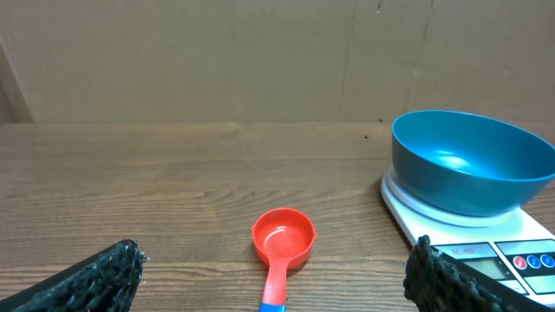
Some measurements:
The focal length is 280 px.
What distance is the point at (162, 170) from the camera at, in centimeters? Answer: 44.4 centimeters.
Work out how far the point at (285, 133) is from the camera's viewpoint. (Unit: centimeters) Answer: 56.6 centimeters, roughly.
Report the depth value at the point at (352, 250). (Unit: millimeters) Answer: 309 millimeters, roughly.
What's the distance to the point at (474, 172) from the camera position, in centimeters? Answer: The point at (474, 172) sits about 37.0 centimeters away.
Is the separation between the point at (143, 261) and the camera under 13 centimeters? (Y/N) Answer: N
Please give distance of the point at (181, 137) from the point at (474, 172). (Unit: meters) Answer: About 0.485 meters, straight-line.
